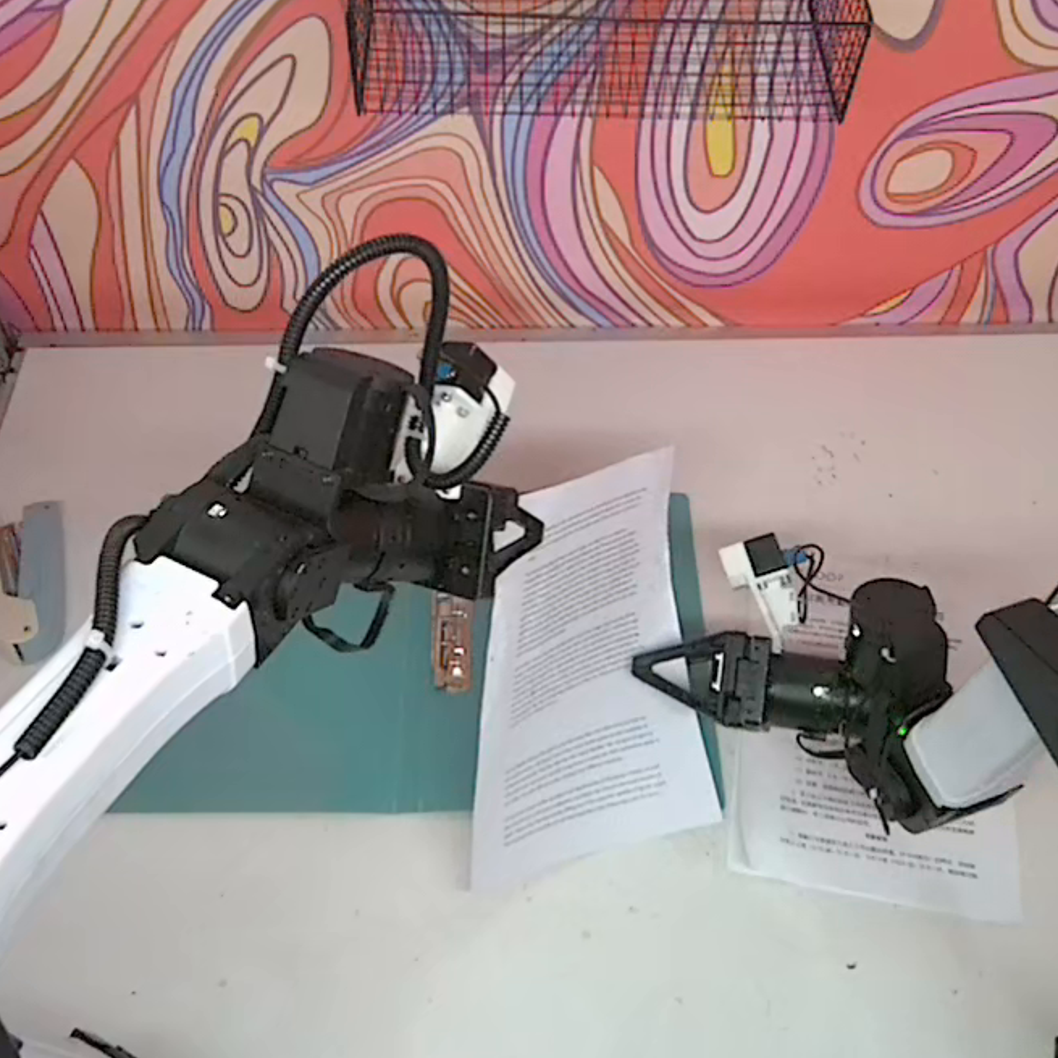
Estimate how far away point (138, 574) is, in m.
0.536
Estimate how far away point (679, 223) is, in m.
1.189
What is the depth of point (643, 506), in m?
0.895
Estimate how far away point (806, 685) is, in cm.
85.7
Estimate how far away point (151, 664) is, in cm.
50.2
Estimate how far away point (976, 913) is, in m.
0.864
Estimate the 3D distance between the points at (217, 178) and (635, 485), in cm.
53.4
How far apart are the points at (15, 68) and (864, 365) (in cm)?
88.0
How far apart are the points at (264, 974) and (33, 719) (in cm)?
44.2
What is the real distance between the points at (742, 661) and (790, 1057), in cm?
26.6
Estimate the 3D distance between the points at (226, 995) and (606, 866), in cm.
28.4
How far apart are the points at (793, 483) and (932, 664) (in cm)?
34.5
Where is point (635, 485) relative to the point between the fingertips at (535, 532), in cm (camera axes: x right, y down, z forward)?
7.7, -2.8, 10.8
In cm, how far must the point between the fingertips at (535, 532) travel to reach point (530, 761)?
18.6
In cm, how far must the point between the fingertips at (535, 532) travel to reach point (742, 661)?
19.7
